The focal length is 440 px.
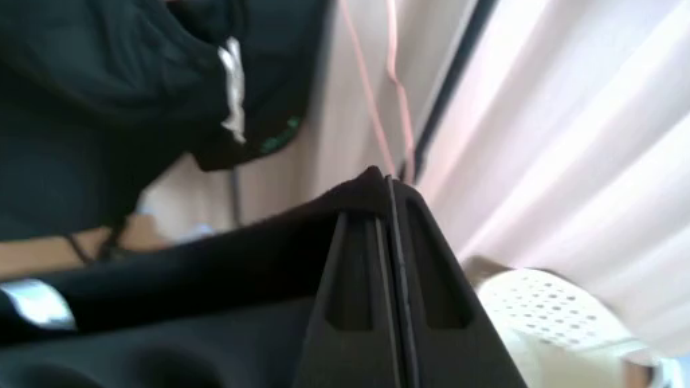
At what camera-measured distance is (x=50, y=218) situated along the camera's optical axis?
2.062 feet

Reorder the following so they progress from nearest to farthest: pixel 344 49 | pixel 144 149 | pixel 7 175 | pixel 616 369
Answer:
pixel 7 175 → pixel 144 149 → pixel 344 49 → pixel 616 369

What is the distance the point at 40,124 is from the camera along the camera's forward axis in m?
0.526

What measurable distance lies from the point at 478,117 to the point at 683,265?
0.610 metres

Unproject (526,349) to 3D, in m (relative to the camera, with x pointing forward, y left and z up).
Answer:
(1.376, -0.585, -0.500)

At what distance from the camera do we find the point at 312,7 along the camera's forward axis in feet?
2.052

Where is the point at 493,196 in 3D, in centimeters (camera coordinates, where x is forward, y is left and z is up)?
(95.7, -32.6, -0.6)

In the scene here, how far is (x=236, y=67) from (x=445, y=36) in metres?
0.332

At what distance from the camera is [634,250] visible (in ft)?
3.267

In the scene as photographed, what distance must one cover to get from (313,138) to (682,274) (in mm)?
916

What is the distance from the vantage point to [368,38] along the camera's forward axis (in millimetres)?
759

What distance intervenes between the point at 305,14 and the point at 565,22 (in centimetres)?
39.3

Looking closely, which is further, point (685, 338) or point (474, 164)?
point (685, 338)

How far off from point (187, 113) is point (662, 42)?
26.99 inches

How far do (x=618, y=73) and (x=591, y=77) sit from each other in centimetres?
3.7

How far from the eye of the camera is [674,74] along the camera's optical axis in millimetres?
668

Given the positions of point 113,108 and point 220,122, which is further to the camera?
point 220,122

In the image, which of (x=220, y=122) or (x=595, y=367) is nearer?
(x=220, y=122)

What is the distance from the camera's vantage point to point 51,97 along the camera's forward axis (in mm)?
508

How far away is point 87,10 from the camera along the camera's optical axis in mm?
471

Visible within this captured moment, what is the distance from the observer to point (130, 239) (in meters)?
1.424

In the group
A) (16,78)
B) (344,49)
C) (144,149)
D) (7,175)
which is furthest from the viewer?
(344,49)

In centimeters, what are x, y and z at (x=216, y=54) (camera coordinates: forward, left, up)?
(53.9, 15.4, 16.8)
